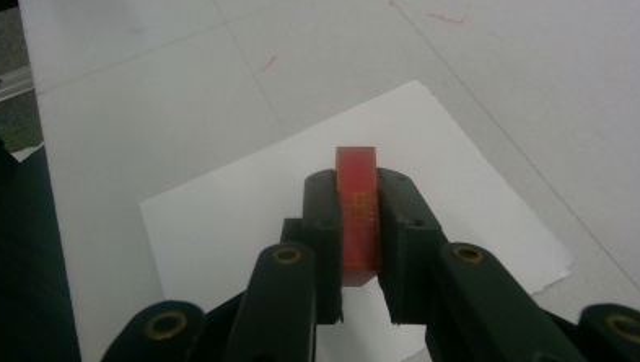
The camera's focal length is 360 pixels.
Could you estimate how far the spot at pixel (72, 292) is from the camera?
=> 143 millimetres
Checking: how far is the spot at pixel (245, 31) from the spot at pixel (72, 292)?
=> 151 millimetres
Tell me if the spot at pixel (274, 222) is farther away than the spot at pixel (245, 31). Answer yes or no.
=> no
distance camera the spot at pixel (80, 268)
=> 147 millimetres
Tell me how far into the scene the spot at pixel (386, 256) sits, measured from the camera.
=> 83 millimetres
